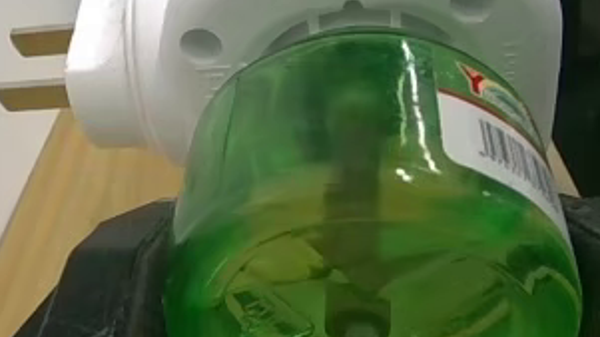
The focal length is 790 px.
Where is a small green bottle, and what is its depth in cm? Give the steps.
Location: (373, 280)
Edge pixels: (174, 235), (567, 235)
Size in pixels = 567 − 174 = 393 px
True size ≈ 3.8 cm
Depth = focal length × true size / size in pixels = 790 × 3.8 / 393 = 7.6 cm
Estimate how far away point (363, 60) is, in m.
0.08
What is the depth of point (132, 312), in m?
0.07
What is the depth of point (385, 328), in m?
0.08
